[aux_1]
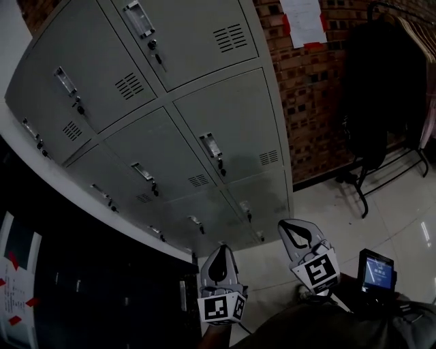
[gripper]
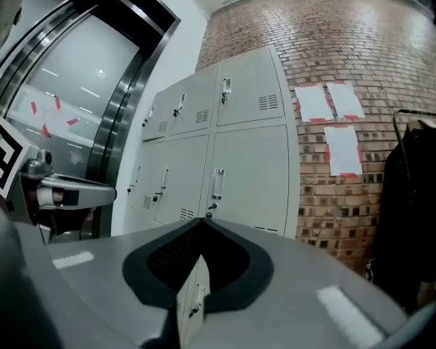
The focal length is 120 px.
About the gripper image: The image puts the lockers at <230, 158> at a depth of 17.3 in.
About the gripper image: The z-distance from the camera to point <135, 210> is 25.9 in.
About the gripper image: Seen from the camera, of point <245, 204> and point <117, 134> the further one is point <117, 134>.
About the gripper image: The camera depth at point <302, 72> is 27.4 in.
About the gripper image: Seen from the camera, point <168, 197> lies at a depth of 21.6 in.
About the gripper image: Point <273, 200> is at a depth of 13.8 in.
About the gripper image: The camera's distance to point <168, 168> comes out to 22.7 in.
